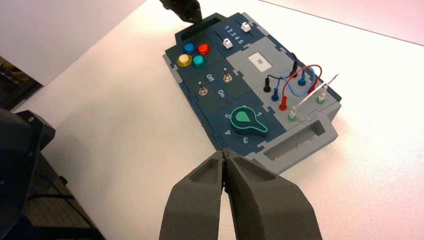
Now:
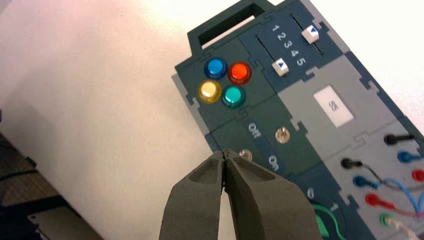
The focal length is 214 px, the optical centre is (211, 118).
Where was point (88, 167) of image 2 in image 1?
[112, 184]
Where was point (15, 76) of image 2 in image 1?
[65, 112]
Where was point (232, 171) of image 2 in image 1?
on the gripper
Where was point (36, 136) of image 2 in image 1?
[71, 158]
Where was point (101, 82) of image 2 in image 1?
[132, 116]
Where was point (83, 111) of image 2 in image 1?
[114, 138]
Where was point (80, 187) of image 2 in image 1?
[101, 203]
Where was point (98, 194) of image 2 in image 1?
[117, 209]
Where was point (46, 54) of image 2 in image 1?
[92, 96]
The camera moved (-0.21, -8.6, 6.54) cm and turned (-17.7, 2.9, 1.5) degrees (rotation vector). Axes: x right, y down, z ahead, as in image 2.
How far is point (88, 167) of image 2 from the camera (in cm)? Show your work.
Same point in image 1: (112, 184)
Lens distortion: small
Corrected for the turn = (112, 184) rotated by (17.7, -2.9, -1.5) degrees = (104, 119)
Shift in y = 119 − 167 = -48 px
Pixels from centre = 119 − 118 = 1 px
Depth = (focal length × move down − pixels from centre × move ahead) ÷ shift = (214 × (-8.6) − 1 × 6.54) ÷ (-48) = (-1840.4 − 6.54) ÷ (-48) = -1846.94 ÷ (-48) = 38.5 cm
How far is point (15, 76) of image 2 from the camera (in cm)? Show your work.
Same point in image 1: (65, 112)
Lens distortion: small
Corrected for the turn = (65, 112) rotated by (17.7, -2.9, -1.5) degrees = (38, 46)
Shift in y = 46 − 76 = -30 px
Pixels from centre = 46 − 118 = -72 px
Depth = (focal length × move down − pixels from centre × move ahead) ÷ shift = (214 × (-8.6) − (-72) × 6.54) ÷ (-30) = (-1840.4 − (-470.88)) ÷ (-30) = -1369.52 ÷ (-30) = 45.7 cm
